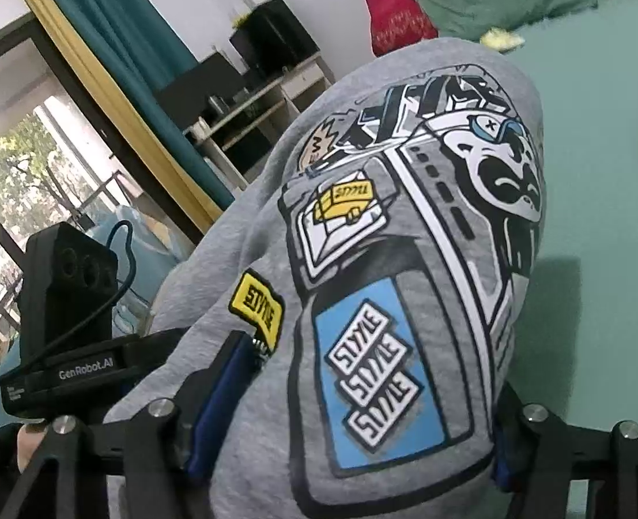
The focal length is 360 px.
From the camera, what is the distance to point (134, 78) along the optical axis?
1.63 m

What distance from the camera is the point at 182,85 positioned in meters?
1.84

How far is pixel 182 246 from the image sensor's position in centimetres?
130.8

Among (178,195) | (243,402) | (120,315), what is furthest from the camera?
(178,195)

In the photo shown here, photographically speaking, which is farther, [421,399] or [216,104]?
[216,104]

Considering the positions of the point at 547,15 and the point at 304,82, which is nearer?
the point at 547,15

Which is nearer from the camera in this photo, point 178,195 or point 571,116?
point 571,116

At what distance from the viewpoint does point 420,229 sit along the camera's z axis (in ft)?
0.31

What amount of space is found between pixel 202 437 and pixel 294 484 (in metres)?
0.03

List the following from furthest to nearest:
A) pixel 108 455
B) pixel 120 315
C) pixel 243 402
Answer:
pixel 120 315 → pixel 243 402 → pixel 108 455

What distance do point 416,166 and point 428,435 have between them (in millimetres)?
76

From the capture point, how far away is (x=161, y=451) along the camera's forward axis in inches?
2.63

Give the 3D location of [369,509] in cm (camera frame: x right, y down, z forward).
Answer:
(1.0, 5.6, 6.5)

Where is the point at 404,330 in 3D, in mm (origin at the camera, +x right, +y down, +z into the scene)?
(20, 17, 82)

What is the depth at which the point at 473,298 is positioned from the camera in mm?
85

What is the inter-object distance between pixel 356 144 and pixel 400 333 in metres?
0.07

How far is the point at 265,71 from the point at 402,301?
2.36 meters

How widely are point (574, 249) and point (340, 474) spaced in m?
0.28

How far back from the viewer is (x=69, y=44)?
4.664 ft

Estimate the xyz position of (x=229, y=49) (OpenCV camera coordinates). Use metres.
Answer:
(-0.677, -1.514, 2.221)

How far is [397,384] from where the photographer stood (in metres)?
0.08

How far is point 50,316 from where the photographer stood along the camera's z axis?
14.6cm

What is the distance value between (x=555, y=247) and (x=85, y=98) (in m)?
2.41
